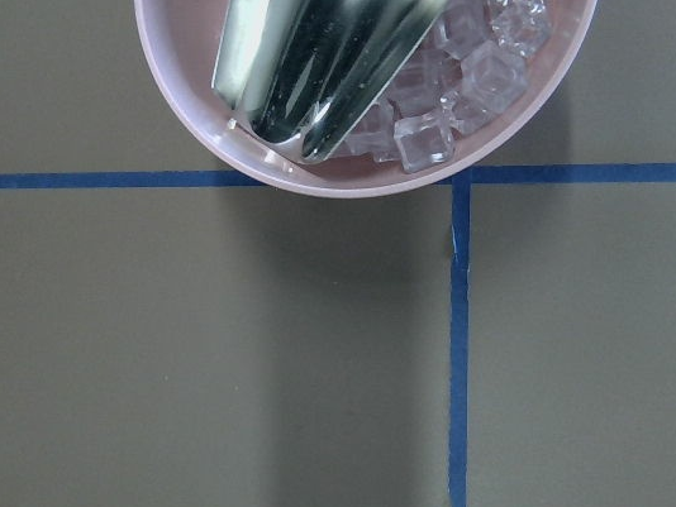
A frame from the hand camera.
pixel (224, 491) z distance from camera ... 0.363 m
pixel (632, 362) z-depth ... 0.314 m
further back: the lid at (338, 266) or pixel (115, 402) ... not in the image
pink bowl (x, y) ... (187, 103)
